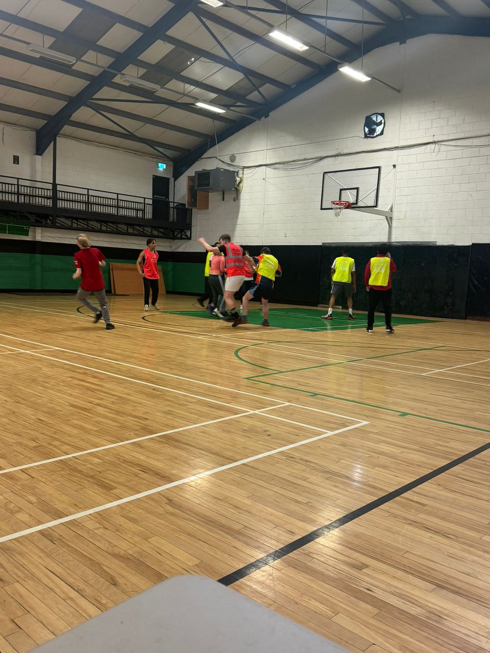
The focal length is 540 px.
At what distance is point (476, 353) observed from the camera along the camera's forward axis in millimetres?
8562

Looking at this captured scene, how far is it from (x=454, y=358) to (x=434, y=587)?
6451mm

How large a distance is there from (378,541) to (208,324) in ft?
28.9

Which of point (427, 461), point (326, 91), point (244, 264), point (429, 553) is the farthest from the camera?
point (326, 91)

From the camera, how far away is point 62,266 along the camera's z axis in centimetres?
2048

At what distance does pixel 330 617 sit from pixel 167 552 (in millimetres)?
713

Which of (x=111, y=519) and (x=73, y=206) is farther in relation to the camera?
(x=73, y=206)

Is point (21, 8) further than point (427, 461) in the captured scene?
Yes

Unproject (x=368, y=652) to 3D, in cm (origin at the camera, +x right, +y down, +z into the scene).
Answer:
(37, 97, 160)

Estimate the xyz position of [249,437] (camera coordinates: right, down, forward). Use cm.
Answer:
(3, 77, 374)

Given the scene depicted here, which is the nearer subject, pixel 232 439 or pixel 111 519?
pixel 111 519

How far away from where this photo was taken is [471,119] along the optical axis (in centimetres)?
1505

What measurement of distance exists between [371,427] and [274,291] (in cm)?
1669

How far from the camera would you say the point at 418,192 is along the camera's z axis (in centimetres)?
1627

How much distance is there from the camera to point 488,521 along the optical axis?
8.37ft

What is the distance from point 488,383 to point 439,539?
4.13 metres

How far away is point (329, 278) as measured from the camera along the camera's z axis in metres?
18.6

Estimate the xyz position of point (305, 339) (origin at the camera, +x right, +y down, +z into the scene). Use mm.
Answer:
(1038, 221, 9258)

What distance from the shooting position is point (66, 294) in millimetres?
20500

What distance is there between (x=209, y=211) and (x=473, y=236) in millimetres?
11306

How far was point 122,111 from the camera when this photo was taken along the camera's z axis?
1958 centimetres

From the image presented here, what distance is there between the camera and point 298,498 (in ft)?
9.03

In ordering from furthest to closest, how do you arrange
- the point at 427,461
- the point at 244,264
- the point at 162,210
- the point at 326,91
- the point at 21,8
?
the point at 162,210 > the point at 326,91 > the point at 21,8 > the point at 244,264 > the point at 427,461
